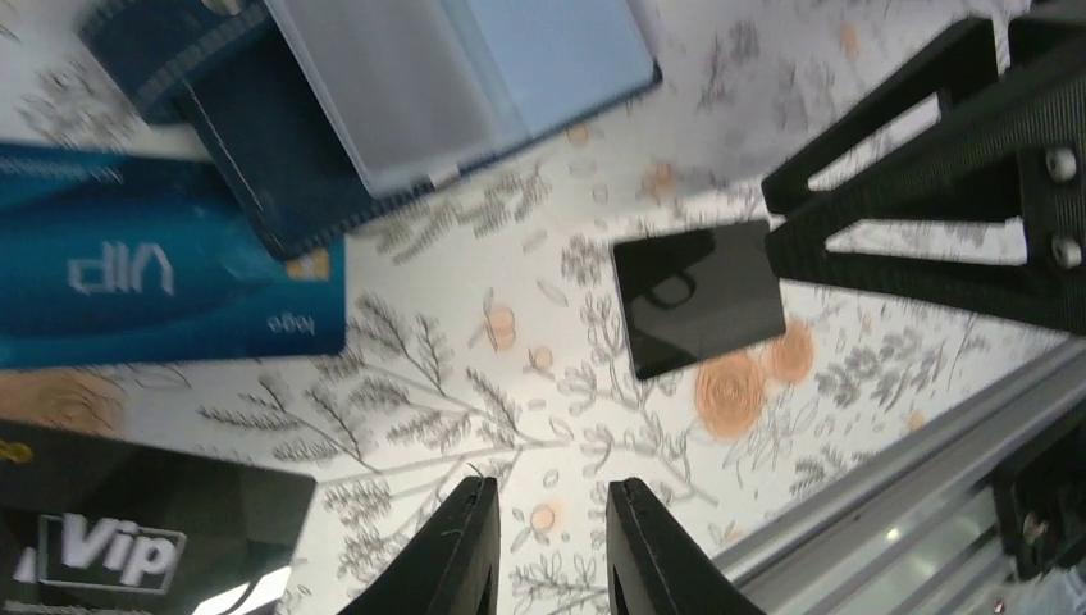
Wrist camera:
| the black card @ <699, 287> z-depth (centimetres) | 22.5 |
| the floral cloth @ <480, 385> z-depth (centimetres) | 18.2 |
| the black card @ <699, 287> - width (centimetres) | 5.1 |
